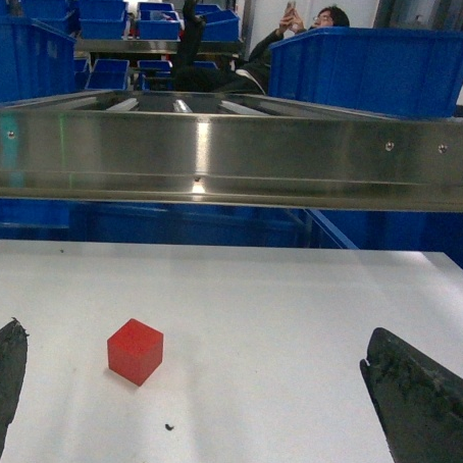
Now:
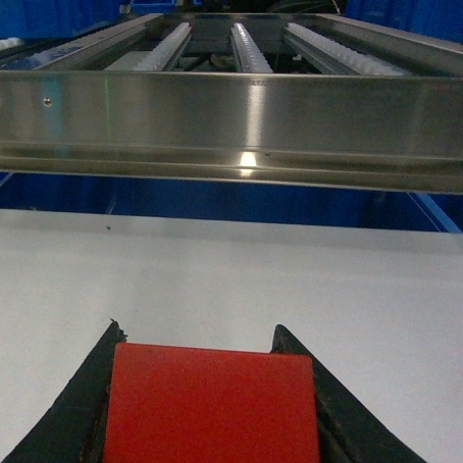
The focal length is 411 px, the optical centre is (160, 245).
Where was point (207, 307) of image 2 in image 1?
[150, 309]
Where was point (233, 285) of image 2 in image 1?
[172, 291]
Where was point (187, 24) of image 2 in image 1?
[134, 99]
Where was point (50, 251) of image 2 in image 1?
[7, 270]
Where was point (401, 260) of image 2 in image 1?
[314, 271]
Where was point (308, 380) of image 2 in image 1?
on the gripper
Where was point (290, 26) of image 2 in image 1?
[223, 102]
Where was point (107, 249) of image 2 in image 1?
[60, 267]
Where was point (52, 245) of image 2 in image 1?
[9, 265]
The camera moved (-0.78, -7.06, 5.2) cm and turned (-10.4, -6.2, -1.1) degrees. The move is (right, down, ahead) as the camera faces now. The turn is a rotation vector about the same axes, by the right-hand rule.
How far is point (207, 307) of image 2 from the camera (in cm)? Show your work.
Match in image 1: (150, 309)
Lens distortion: small
Corrected for the turn = (150, 309) rotated by (10.4, 6.2, 1.1) degrees = (194, 234)
Parallax in y = 234 - 307 = -73 px
Pixels from centre = 234 - 245 = -11 px
Depth = (focal length * move down - pixels from centre * move ahead) / parallax = (411 * (-7.06) - (-11) * 5.2) / (-73) = (-2901.66 - (-57.2)) / (-73) = -2844.46 / (-73) = 39.0 cm
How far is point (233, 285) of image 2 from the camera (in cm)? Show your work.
Match in image 1: (172, 291)
Lens distortion: small
Corrected for the turn = (172, 291) rotated by (10.4, 6.2, 1.1) degrees = (217, 217)
Parallax in y = 217 - 285 = -68 px
Pixels from centre = 217 - 245 = -28 px
Depth = (focal length * move down - pixels from centre * move ahead) / parallax = (411 * (-7.06) - (-28) * 5.2) / (-68) = (-2901.66 - (-145.6)) / (-68) = -2756.06 / (-68) = 40.5 cm
